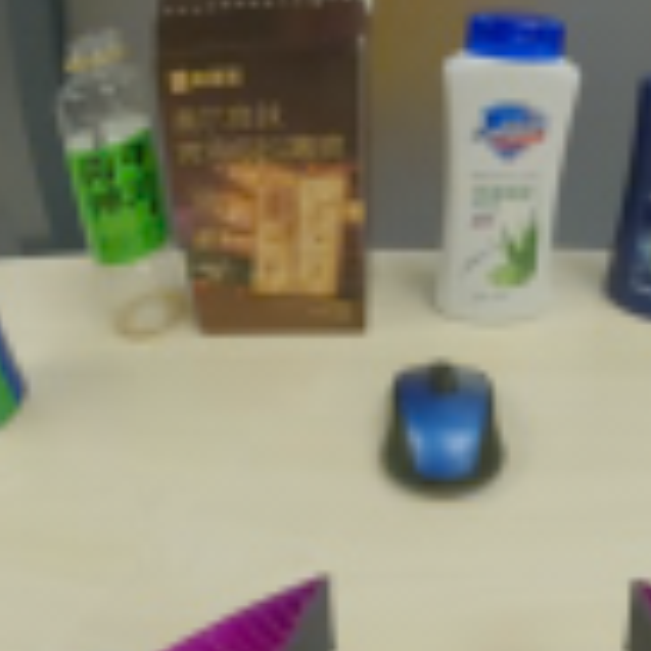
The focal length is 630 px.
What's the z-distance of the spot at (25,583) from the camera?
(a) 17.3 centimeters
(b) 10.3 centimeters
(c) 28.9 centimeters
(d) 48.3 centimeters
(c) 28.9 centimeters
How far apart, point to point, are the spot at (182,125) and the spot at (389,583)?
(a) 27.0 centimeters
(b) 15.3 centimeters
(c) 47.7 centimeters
(a) 27.0 centimeters
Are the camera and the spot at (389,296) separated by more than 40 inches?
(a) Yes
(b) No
(b) No
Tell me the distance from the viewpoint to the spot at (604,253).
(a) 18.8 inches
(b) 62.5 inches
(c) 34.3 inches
(a) 18.8 inches
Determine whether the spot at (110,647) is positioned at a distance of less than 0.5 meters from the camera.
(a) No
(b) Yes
(b) Yes
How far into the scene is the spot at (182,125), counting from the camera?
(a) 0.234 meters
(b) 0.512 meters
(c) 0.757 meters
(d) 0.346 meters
(d) 0.346 meters
